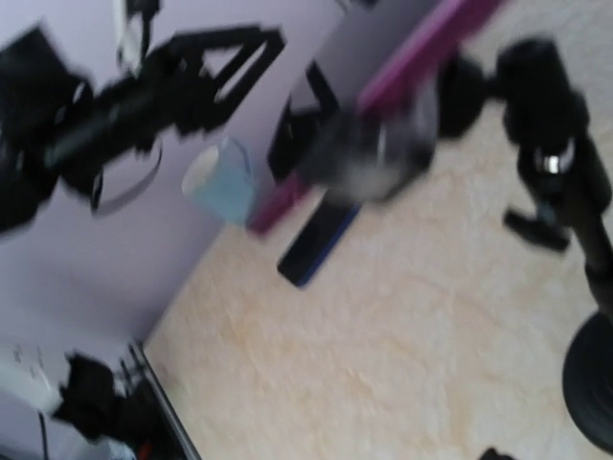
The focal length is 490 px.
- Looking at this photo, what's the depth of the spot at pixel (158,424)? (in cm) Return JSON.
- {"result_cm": 62.1}
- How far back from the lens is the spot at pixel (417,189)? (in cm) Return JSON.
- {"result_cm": 52.9}
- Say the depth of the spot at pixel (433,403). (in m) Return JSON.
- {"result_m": 0.374}
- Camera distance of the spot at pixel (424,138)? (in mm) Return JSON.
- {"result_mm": 106}
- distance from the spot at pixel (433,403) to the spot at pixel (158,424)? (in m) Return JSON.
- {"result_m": 0.407}
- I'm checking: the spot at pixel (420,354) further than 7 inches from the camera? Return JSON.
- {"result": true}
